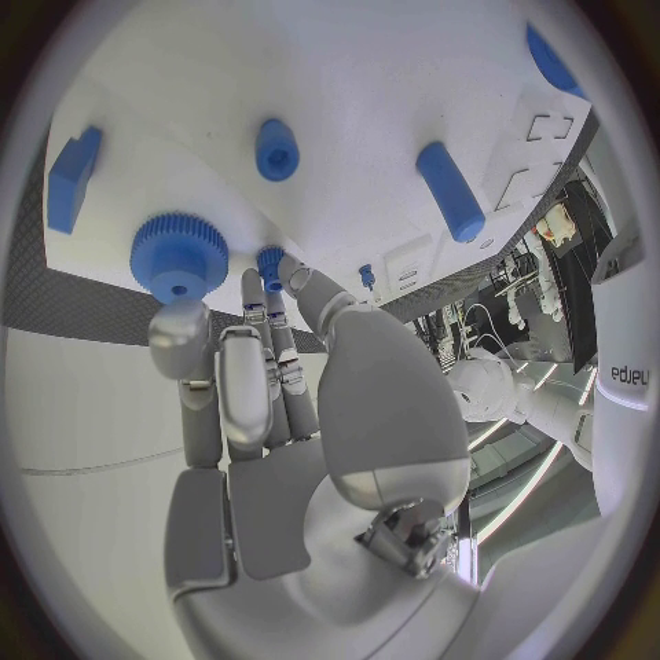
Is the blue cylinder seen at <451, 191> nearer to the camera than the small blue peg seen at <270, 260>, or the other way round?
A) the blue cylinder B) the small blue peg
A

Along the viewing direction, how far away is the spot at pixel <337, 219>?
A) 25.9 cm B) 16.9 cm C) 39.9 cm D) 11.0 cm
D

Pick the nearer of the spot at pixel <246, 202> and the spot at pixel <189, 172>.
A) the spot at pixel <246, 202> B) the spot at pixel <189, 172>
B

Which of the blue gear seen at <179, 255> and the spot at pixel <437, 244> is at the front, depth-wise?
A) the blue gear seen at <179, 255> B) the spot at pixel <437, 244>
A

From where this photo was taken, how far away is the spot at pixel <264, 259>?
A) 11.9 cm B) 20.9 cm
A

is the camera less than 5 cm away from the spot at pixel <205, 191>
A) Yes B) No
B

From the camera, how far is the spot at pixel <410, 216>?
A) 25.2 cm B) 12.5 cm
B

